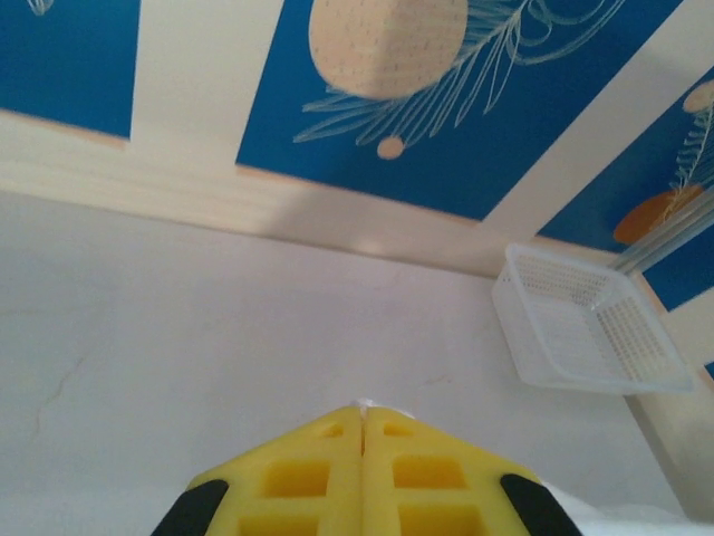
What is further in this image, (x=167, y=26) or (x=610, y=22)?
(x=610, y=22)

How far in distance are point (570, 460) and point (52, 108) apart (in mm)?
837

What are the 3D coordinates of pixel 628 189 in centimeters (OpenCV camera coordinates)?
(45.9, -13.2, 73.6)

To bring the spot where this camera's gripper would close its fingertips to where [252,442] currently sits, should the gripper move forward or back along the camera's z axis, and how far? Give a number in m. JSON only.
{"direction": "forward", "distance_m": 0.398}

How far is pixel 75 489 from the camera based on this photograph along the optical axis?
0.399 meters

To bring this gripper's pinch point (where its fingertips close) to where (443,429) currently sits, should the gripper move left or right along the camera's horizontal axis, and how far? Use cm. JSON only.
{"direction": "right", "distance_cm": 11.8}

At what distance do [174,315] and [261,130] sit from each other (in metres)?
0.253

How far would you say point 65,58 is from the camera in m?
0.434

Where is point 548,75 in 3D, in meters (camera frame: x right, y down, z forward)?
(0.235, -0.237, 0.537)

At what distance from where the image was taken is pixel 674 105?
0.608 m

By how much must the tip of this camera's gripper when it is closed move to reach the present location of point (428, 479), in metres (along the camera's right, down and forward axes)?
(0.010, 0.001, -0.020)

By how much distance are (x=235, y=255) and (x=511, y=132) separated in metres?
0.425

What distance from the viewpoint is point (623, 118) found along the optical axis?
2.004 ft

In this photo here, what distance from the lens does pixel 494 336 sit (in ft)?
2.543

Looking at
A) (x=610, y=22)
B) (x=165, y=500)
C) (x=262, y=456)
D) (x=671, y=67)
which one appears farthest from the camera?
(x=671, y=67)

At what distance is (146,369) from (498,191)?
1.812 feet

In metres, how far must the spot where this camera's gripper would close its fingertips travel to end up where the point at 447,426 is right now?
0.571

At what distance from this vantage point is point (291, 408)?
0.536 metres

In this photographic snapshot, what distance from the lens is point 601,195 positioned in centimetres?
74.0

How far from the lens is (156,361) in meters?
0.501

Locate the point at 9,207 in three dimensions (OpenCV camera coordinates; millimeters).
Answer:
(-431, -75, 537)

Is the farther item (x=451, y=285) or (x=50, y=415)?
(x=451, y=285)

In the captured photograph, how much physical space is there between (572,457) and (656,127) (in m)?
0.513

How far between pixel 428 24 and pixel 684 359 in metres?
0.762

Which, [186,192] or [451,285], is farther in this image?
[451,285]

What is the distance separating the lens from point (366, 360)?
2.058ft

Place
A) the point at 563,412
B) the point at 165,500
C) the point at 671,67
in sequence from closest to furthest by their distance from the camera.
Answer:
the point at 165,500, the point at 671,67, the point at 563,412
